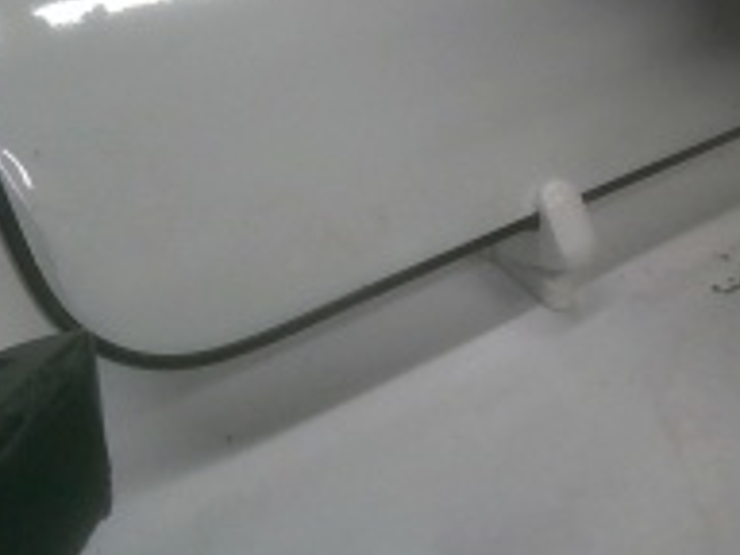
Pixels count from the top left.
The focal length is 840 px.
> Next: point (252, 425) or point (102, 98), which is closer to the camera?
point (102, 98)
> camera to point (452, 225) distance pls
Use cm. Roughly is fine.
20 cm
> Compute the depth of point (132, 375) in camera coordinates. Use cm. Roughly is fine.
20 cm
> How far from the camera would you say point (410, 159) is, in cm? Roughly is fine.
20 cm
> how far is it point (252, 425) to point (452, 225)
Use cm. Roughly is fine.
7 cm
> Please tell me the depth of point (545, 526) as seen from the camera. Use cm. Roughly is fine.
18 cm
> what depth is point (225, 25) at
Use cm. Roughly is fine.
18 cm
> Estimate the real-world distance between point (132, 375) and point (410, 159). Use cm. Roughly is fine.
8 cm
